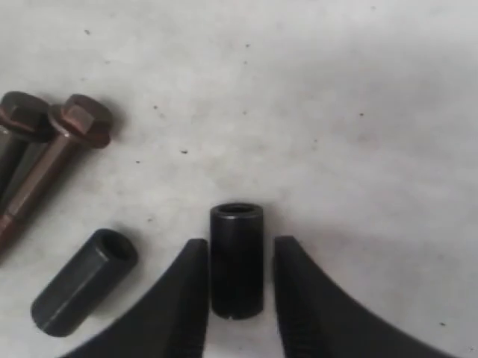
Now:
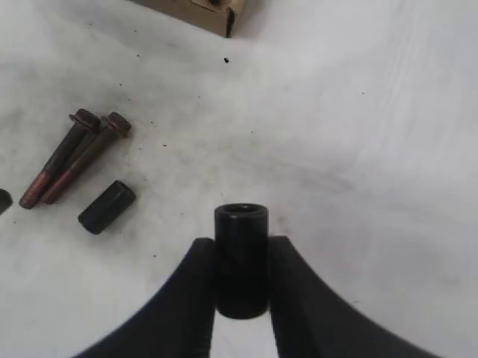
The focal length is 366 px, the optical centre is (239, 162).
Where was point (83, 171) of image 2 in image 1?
[37, 210]
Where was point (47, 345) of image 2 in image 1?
out of view
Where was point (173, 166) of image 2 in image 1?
[204, 193]
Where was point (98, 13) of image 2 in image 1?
out of view
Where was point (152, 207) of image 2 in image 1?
hidden
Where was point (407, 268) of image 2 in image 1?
out of view
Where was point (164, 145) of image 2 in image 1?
[184, 151]
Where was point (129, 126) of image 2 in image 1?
[110, 120]
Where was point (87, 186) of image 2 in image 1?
[49, 236]
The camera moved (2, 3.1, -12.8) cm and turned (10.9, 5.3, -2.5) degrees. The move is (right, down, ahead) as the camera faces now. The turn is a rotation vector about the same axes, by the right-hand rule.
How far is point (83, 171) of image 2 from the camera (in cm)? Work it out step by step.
In image 1: (37, 210)
Lens distortion: small
Corrected for the turn = (37, 210) rotated by (-10.9, -5.3, 2.5) degrees = (-24, 278)
Parallax in x = -24 - 83 = -107 px
Pixels from centre = -24 - 239 = -263 px
Depth = (focal length × move right - pixels from centre × move ahead) / parallax = (366 × 2 - (-263) × (-12.8)) / (-107) = (732 - 3366.4) / (-107) = -2634.4 / (-107) = 24.6 cm
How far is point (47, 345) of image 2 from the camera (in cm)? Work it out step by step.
In image 1: out of view, so can't triangulate
Estimated depth ≈ 23.8 cm
